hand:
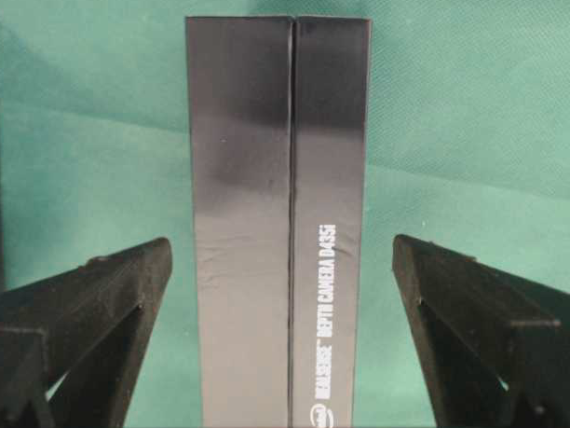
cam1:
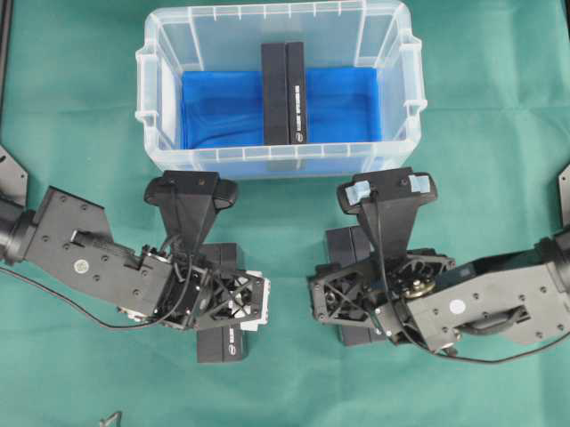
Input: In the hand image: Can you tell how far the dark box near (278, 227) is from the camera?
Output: 0.181 m.
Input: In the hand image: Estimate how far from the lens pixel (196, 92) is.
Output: 0.171 m.
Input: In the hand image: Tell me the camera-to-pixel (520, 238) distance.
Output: 0.266 m.
